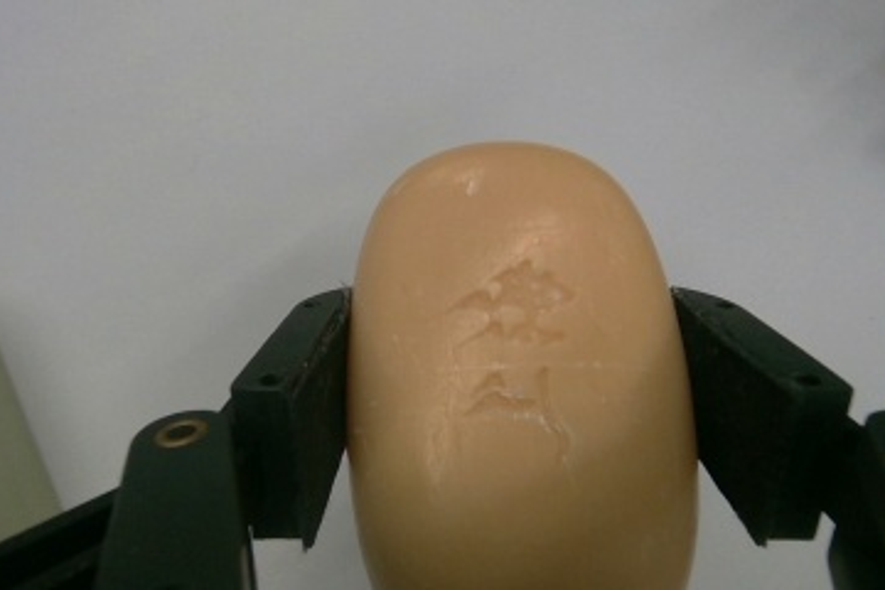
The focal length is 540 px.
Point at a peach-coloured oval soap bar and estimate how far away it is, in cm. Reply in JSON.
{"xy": [522, 424], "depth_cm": 7.4}
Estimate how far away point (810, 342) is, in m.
0.174
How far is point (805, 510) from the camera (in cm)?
6.9
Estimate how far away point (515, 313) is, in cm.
7.9
